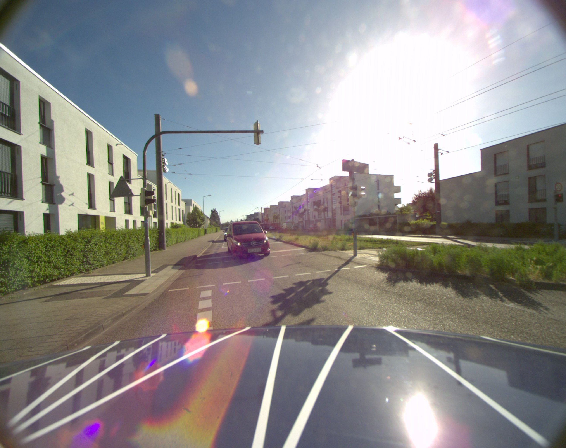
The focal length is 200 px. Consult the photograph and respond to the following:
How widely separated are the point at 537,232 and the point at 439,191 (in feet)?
26.4

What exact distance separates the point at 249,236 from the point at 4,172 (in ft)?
33.9

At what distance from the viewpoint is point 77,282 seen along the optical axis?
661 cm

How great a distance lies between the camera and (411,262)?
5908 millimetres

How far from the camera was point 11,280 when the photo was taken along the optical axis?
490 cm

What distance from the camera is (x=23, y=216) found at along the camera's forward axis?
8.70 meters

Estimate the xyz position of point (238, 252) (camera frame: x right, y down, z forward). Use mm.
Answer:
(-2120, 1232, 9345)

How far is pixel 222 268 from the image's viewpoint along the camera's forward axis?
28.3 feet

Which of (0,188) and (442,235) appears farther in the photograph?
(442,235)

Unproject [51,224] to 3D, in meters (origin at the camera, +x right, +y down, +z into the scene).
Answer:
(-11.91, -0.10, 10.19)

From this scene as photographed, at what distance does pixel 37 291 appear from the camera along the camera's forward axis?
5.70 metres

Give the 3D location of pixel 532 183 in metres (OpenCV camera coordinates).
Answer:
(22.26, -3.82, 17.83)

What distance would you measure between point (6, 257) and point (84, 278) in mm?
2777

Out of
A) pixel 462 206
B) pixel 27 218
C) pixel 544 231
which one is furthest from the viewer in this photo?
pixel 462 206

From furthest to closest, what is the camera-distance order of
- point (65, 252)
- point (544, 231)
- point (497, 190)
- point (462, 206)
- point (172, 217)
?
point (172, 217)
point (462, 206)
point (497, 190)
point (544, 231)
point (65, 252)

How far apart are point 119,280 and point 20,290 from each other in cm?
206

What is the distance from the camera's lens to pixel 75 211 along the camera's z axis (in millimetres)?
11613

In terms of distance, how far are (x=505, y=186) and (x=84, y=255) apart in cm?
3207

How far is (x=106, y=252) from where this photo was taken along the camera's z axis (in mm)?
8614

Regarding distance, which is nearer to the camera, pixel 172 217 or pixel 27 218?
pixel 27 218

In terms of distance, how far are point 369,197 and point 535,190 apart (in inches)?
1080

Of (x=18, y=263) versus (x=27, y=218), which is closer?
(x=18, y=263)

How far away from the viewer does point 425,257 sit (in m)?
6.54
